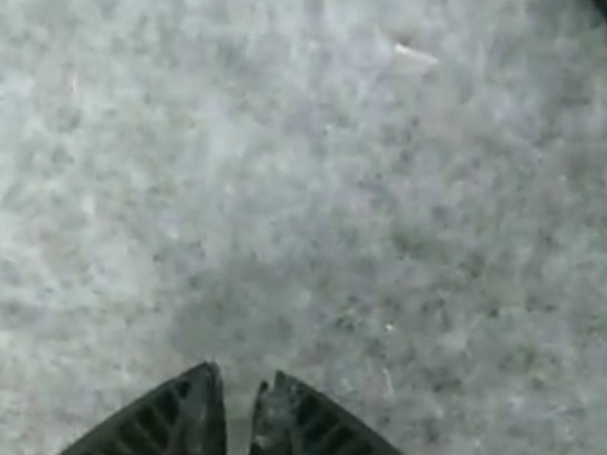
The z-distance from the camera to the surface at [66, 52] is 11.7 cm.
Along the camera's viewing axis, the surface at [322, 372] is 12.7 cm out.
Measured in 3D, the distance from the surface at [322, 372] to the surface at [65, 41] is 6.3 cm.
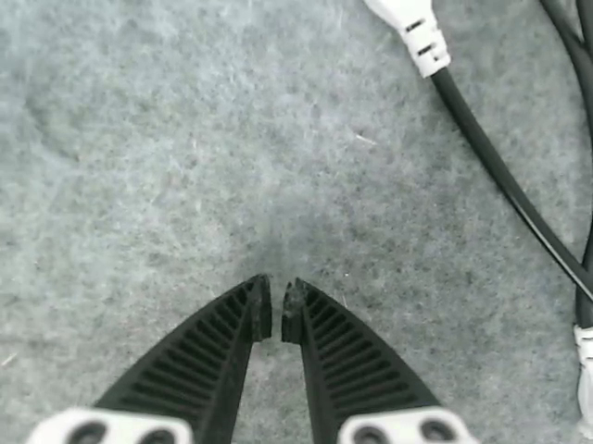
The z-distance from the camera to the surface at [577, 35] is 13.1 cm.
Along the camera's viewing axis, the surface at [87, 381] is 12.5 cm out.
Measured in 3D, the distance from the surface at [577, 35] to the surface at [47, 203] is 16.7 cm.
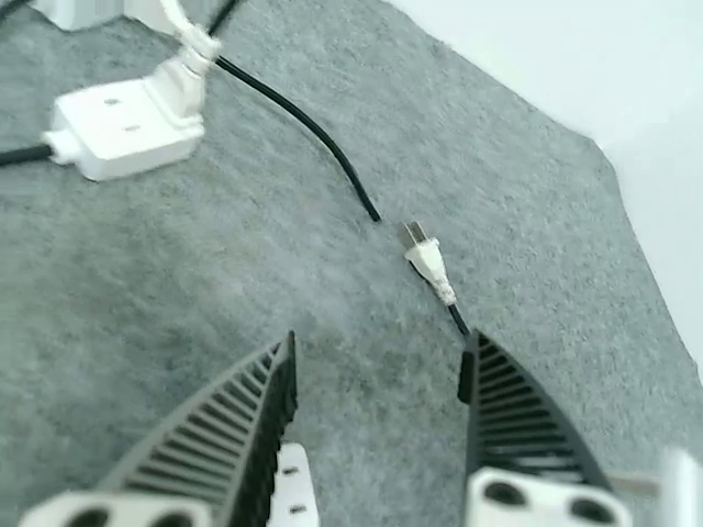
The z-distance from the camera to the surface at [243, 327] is 17.2 cm.
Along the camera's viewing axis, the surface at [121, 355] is 14.4 cm out.
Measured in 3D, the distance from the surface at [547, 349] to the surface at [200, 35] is 22.4 cm.
